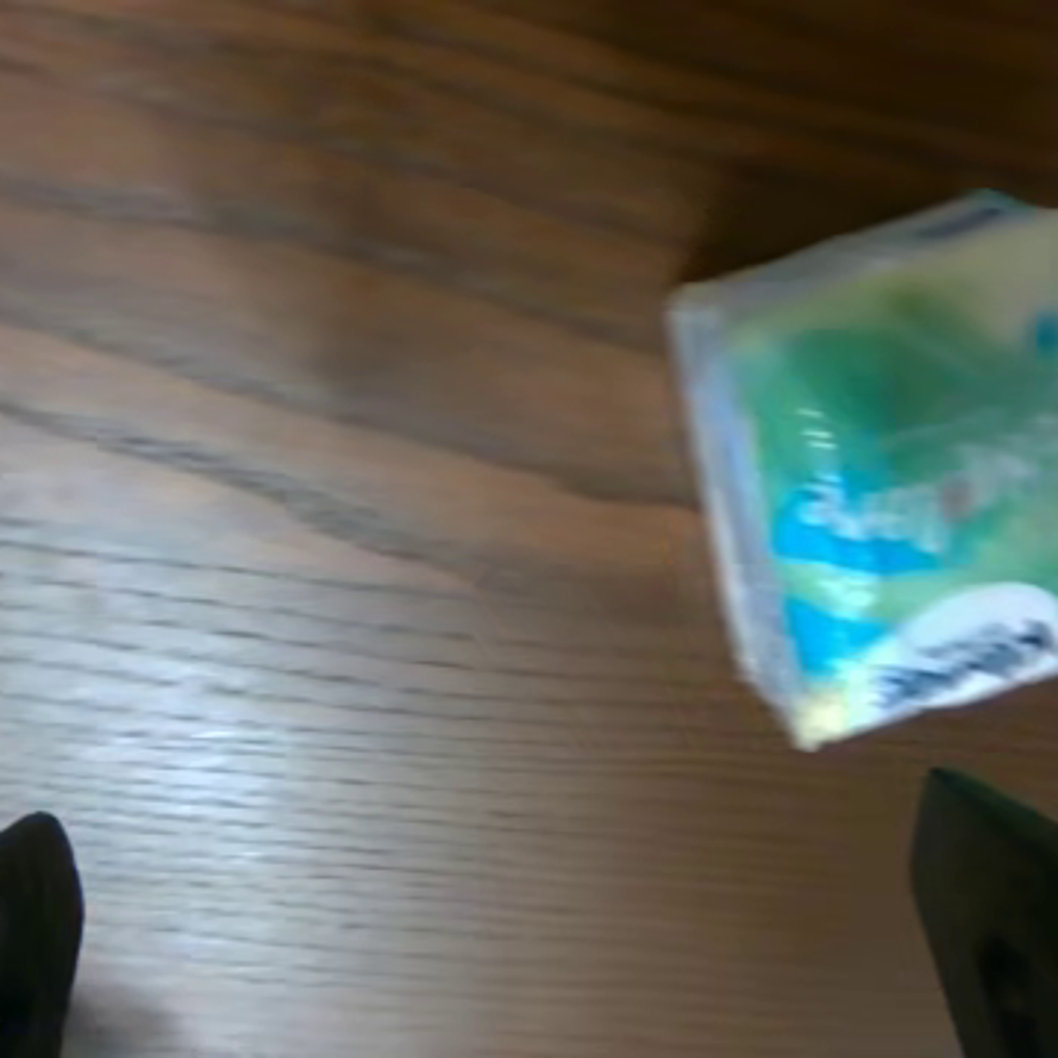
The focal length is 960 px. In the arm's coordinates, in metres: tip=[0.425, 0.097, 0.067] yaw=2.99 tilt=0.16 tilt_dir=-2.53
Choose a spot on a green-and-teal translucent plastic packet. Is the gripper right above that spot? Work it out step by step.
Green-and-teal translucent plastic packet: pixel (889, 354)
Where the gripper would land: (416, 589)
Error right in the picture ≈ 0.062 m
Error up in the picture ≈ 0.045 m
Picture right, in the arm's axes = (cos(yaw), sin(yaw)) = (cos(2.99), sin(2.99)) = (-0.989, 0.151)
Picture up, in the arm's axes = (-sin(yaw), cos(yaw)) = (-0.151, -0.989)
Move = error right · picture right + error up · picture up = 0.062 · (-0.989, 0.151) + 0.045 · (-0.151, -0.989) = (-0.068, -0.035) m
New position = tip + move = (0.425, 0.097) + (-0.068, -0.035) = (0.357, 0.062) m
Length of the move = √((-0.068)² + (-0.035)²) = 0.076 m
Lined up (within 0.02 m)? 0.076 ≥ 0.02, so no
